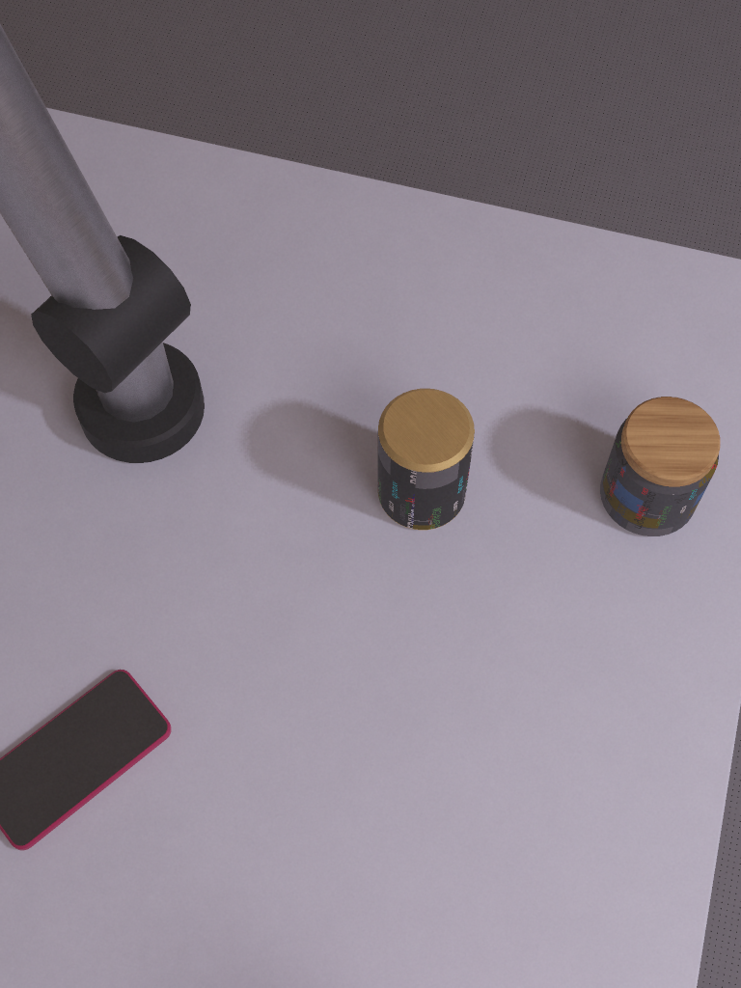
- Estimate the camera's range to the phone at (76, 756). Round it. Reply in plain English.
- Along the camera's viewing axis, the phone at (76, 756) is 94 cm out.
- what depth is the spot at (152, 453) at
Round it. Reply in plain English.
- The distance between the lens and the spot at (152, 453) is 105 cm.
- Tell me if the spot at (459, 445) is farther away than the spot at (682, 383).
- nope
- Estimate the camera's range to the can at (424, 457). Round it. Reply in plain English.
- The can at (424, 457) is at a depth of 94 cm.
- distance camera the spot at (164, 431)
Round it. Reply in plain English.
- The distance between the lens and the spot at (164, 431) is 104 cm.
- Camera distance of the spot at (459, 219)? Round it. Reply in plain English.
- Measured from the camera, the spot at (459, 219) is 119 cm away.
- For this image, determine the depth of the spot at (156, 914). Round it. Reply in plain English.
- Along the camera's viewing axis, the spot at (156, 914) is 90 cm out.
